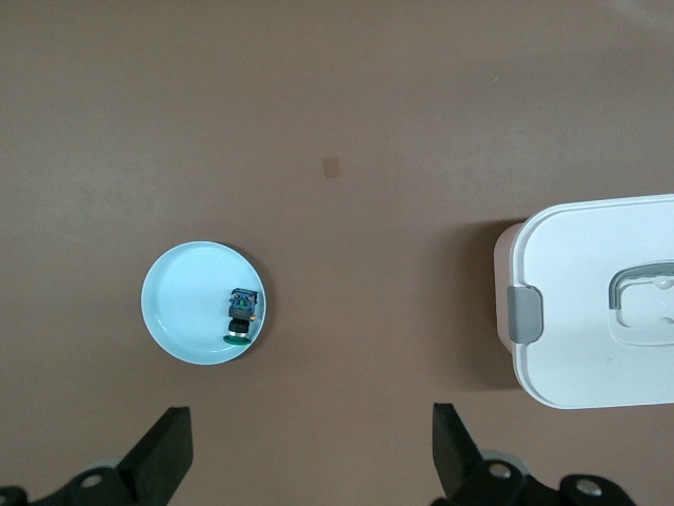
nearer item, the surface at column 336, row 343 vs the surface at column 156, row 451: The surface at column 156, row 451
farther item, the surface at column 166, row 281 vs the surface at column 595, row 230: The surface at column 166, row 281
the surface at column 141, row 183 range from camera: 60.0 cm
camera distance the surface at column 201, row 406 minus the surface at column 616, row 264: 18.3 cm
